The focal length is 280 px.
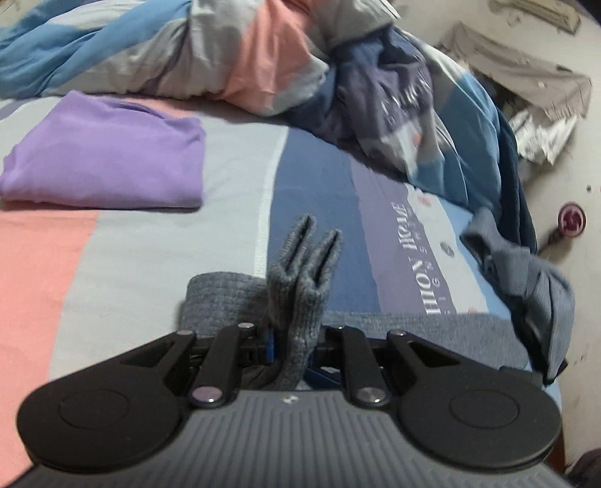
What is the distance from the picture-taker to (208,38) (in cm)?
35.2

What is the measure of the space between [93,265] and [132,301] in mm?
55

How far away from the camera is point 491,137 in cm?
48.6

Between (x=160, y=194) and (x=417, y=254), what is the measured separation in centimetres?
38.1

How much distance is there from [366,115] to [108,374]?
573 mm

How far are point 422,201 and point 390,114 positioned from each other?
0.200m

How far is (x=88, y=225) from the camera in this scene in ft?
0.754

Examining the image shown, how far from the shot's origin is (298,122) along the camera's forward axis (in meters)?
0.545

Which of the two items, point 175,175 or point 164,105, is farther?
point 164,105

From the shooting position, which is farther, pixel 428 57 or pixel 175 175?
pixel 428 57

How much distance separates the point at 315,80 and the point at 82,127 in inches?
16.44

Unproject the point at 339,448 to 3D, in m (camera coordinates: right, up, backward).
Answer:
(0.010, -0.040, -0.043)

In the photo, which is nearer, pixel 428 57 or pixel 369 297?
pixel 369 297

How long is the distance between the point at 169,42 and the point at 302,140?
32.3 centimetres

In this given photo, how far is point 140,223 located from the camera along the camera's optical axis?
10.19 inches

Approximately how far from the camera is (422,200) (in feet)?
1.837

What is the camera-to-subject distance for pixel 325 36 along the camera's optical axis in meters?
0.444

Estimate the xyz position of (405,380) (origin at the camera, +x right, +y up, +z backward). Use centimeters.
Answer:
(3.4, -4.0, -7.0)

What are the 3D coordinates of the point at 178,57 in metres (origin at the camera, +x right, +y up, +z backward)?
(-0.197, 0.331, -0.380)

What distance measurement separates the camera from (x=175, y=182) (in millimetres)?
276

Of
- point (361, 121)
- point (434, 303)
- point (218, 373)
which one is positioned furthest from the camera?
point (361, 121)

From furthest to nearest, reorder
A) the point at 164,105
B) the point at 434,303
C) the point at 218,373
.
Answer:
the point at 164,105
the point at 434,303
the point at 218,373

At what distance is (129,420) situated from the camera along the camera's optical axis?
0.044 metres
